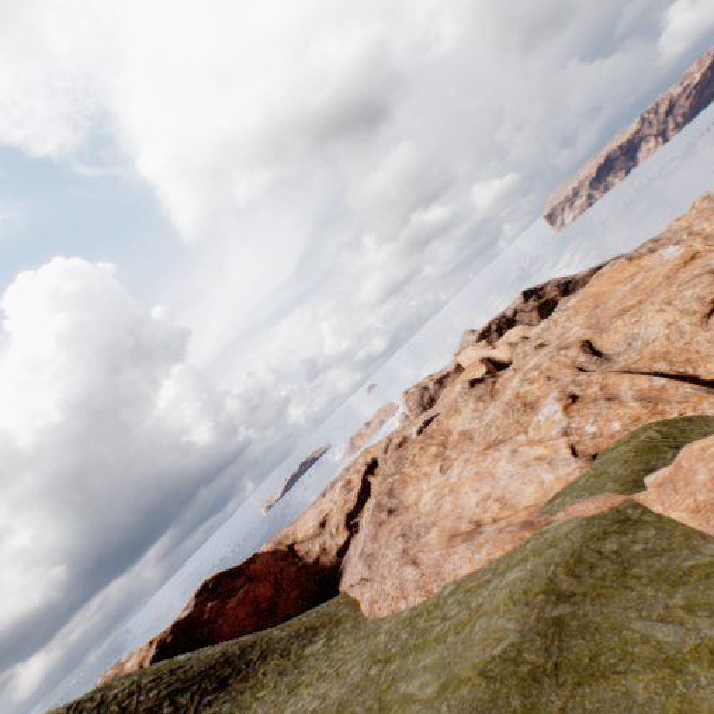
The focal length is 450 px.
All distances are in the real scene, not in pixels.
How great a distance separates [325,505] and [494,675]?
6009 cm

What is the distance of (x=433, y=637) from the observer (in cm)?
1734

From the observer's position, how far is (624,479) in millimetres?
18949

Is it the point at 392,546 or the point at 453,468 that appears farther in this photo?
the point at 453,468

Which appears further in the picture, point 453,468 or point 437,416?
point 437,416

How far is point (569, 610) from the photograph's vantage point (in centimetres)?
1304

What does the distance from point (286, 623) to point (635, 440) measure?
27.2 metres

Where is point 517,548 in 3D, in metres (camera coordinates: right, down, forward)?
(6.63, 7.99, 19.55)

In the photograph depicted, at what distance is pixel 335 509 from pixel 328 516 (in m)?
2.52

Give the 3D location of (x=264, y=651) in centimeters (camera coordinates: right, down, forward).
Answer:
(-569, 1788, 2769)

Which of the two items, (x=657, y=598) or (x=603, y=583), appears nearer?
(x=657, y=598)

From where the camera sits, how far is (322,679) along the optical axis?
69.4ft

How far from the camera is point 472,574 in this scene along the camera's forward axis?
2104cm

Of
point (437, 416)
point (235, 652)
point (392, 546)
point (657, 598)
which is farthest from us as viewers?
point (437, 416)

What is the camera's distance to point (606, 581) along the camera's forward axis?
531 inches

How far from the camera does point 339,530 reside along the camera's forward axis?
5538 centimetres

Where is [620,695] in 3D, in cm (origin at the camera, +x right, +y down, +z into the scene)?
(527, 681, 970)

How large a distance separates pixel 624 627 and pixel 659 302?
80.2 feet

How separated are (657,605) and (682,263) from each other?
106 ft

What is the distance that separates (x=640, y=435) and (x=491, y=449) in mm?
11826

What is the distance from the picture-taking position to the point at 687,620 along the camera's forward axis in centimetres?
1064

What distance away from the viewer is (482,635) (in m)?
14.0

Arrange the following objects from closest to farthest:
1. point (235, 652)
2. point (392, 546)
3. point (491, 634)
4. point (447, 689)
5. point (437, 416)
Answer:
point (447, 689) → point (491, 634) → point (235, 652) → point (392, 546) → point (437, 416)
